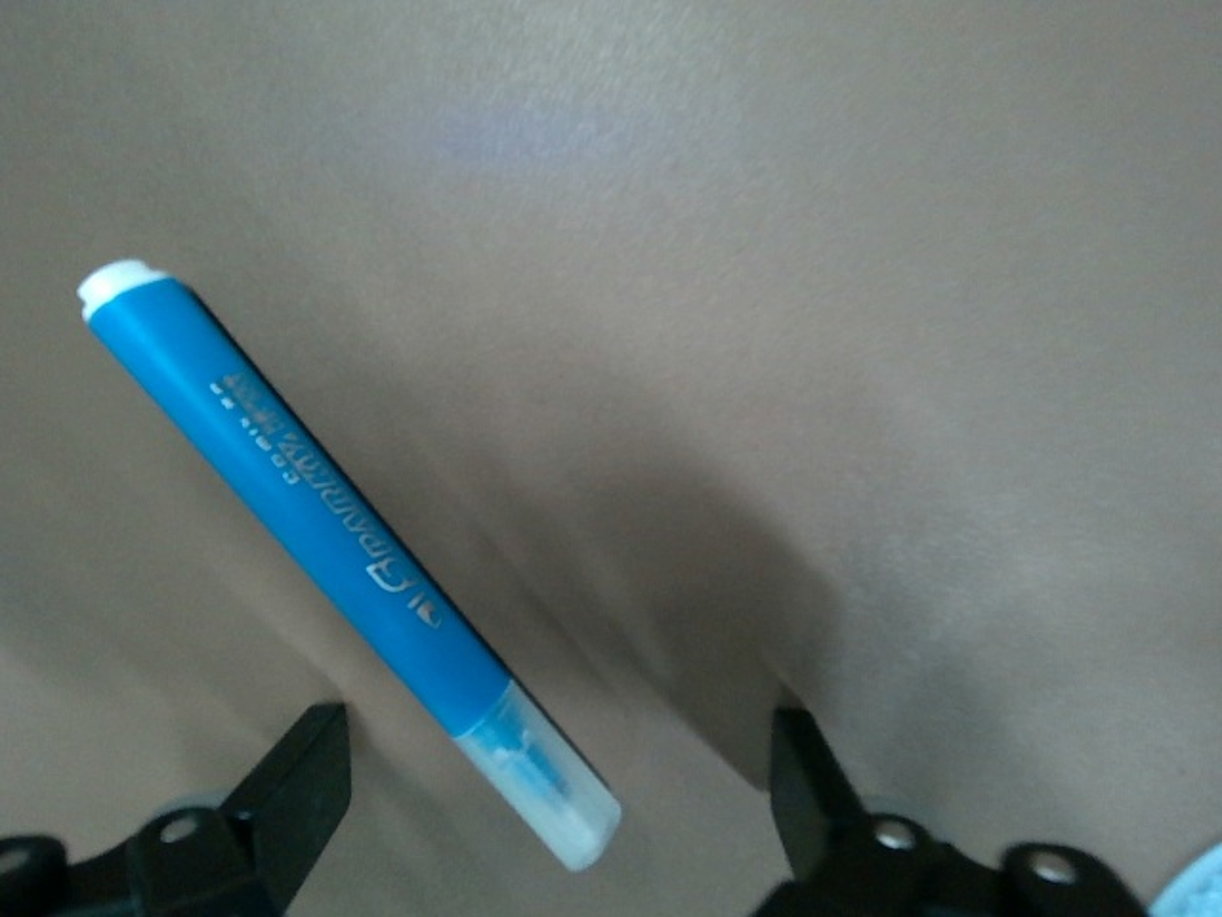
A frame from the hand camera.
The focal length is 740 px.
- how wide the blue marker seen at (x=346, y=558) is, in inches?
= 0.6
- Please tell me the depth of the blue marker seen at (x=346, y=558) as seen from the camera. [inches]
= 5.0
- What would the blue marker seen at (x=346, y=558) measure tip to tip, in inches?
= 5.2
